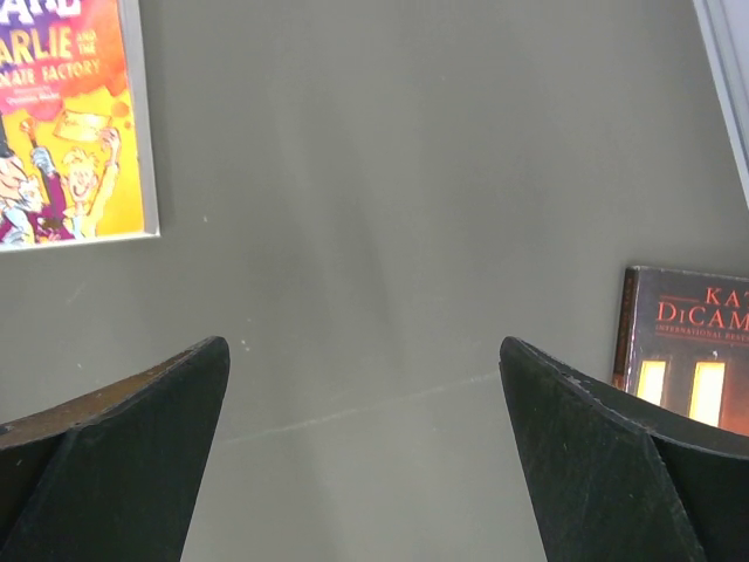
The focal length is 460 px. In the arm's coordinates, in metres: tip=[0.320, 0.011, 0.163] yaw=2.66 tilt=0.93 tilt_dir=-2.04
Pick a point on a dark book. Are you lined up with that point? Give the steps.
Dark book: pixel (682, 342)
Spot straight below the gripper: (369, 330)
Offset right in the image ~ 0.196 m
Offset up in the image ~ -0.006 m
Image right, in the arm's axes = (cos(yaw), sin(yaw)) = (cos(2.66), sin(2.66)) = (-0.886, 0.463)
Image up, in the arm's axes = (-sin(yaw), cos(yaw)) = (-0.463, -0.886)
Move = offset right * image right + offset up * image up = 0.196 * (-0.886, 0.463) + (-0.006) * (-0.463, -0.886) = (-0.171, 0.096) m
Goal = tip + move = (0.320, 0.011) + (-0.171, 0.096) = (0.149, 0.107) m
Length of the move = sqrt((-0.171)**2 + 0.096**2) = 0.196 m
Lined up (within 0.02 m)? 0.196 >= 0.02, so no
